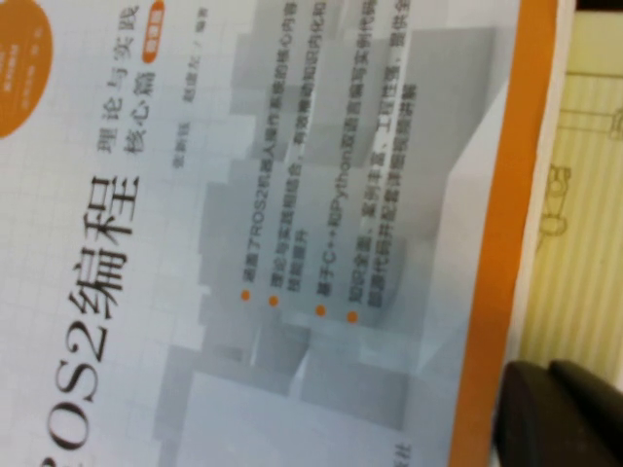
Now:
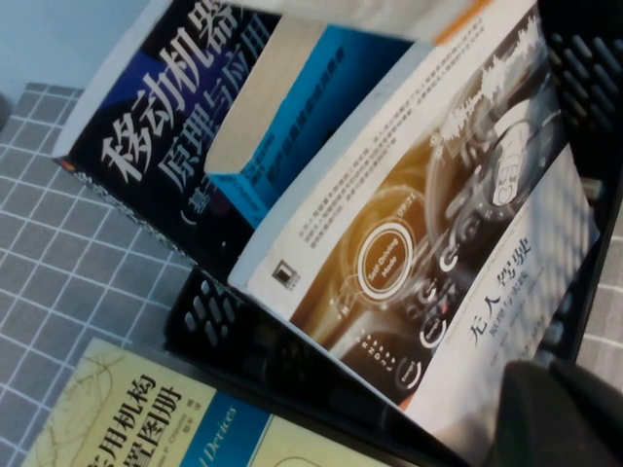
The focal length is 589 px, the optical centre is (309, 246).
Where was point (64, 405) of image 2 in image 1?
out of view
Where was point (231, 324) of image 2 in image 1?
out of view
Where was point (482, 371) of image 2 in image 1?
out of view
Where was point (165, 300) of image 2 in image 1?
out of view
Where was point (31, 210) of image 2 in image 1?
out of view
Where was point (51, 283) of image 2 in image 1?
out of view
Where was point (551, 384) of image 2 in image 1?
on the gripper
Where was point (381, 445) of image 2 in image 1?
out of view
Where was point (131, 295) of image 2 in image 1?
out of view
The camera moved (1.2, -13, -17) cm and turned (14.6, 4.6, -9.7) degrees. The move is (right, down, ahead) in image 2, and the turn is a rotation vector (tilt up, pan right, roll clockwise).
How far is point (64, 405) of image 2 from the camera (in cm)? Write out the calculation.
Same point in image 1: out of view, so can't triangulate
Depth by eye ≈ 41.8 cm
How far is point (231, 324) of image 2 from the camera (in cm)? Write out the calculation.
Same point in image 1: out of view, so can't triangulate
Depth by eye ≈ 44.8 cm
